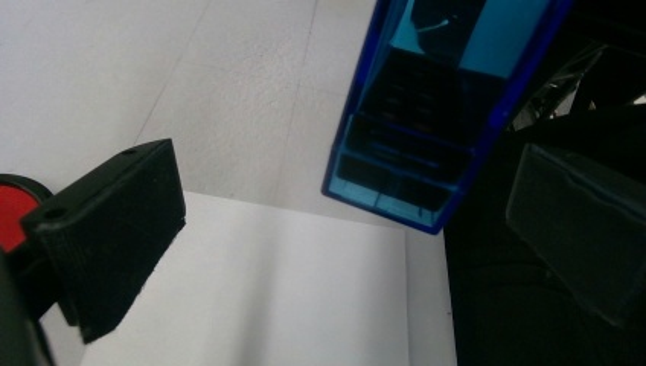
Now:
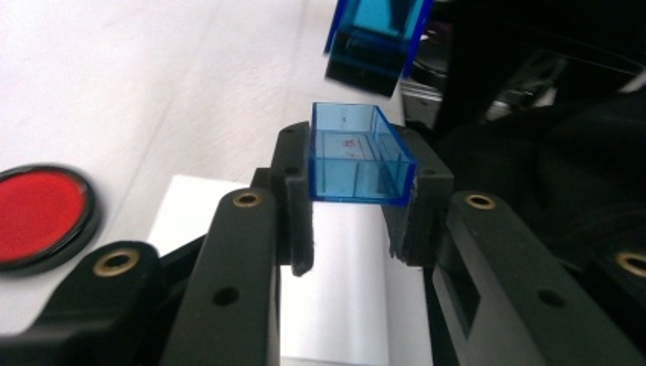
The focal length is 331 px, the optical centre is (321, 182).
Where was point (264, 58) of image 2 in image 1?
[271, 45]
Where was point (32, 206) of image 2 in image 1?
out of view
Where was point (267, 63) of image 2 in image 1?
[274, 50]
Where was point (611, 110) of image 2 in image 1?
out of view
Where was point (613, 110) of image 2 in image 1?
out of view
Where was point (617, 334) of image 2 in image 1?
on the gripper
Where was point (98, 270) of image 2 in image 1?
on the gripper
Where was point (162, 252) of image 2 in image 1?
hidden
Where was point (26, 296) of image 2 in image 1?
out of view
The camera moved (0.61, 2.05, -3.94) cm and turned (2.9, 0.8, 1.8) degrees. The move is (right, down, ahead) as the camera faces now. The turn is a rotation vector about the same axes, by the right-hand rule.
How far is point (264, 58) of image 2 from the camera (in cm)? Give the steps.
Same point in image 1: (271, 45)
Lens distortion: small
Without the rotation = (271, 45) rotated by (-2.9, -0.8, -1.8) degrees = (263, 66)
Disparity in y = 66 − 58 = 8 px, too small to triangulate
Depth by eye ≈ 31.7 cm
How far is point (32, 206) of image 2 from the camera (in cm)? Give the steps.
Same point in image 1: out of view, so can't triangulate
Depth by eye ≈ 18.5 cm
